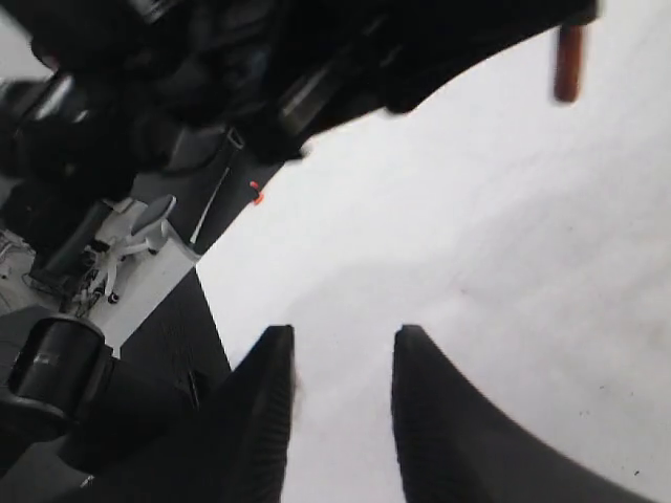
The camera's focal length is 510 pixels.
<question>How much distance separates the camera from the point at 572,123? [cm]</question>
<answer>38.9 centimeters.</answer>
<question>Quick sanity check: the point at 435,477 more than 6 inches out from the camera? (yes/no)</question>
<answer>No.</answer>
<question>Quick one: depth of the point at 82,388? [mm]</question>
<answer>419 millimeters.</answer>
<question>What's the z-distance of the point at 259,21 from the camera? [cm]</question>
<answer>19.0 centimeters.</answer>
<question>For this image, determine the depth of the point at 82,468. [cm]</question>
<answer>45.0 centimeters.</answer>
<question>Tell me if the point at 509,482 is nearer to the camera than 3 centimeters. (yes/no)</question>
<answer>No.</answer>
